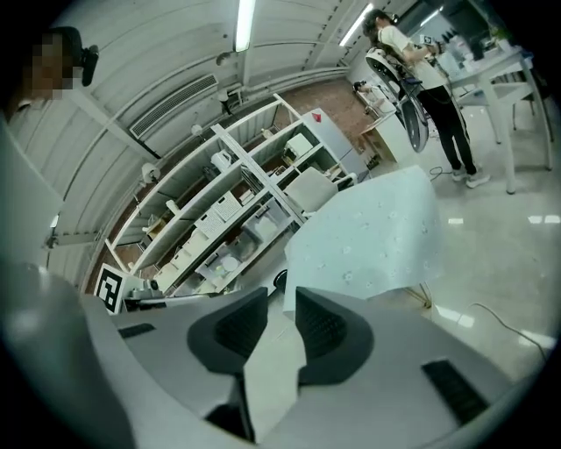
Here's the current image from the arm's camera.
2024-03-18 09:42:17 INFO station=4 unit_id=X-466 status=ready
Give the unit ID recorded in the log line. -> X-466
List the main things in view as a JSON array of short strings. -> ["gripper fingers", "shelving unit", "storage boxes", "table with a light covering", "person", "chair", "white table", "ceiling lights", "black-and-white marker", "cable on the floor"]
Along the viewing direction, how far away is the spot at pixel (x=347, y=144) in m? Roughly is fine. -> 1.7 m
please estimate depth for the spot at pixel (x=202, y=291)
(in m) Roughly is fine. -> 1.1 m
camera to the spot at pixel (x=298, y=150) distance pls
(in m) Roughly is fine. -> 1.5 m
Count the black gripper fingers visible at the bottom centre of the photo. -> There are two black gripper fingers.
Find the depth of the cloth at (x=376, y=232). (in m) Roughly is fine. -> 0.3 m
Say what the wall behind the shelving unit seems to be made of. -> The wall behind the shelves seems to be made of brick.
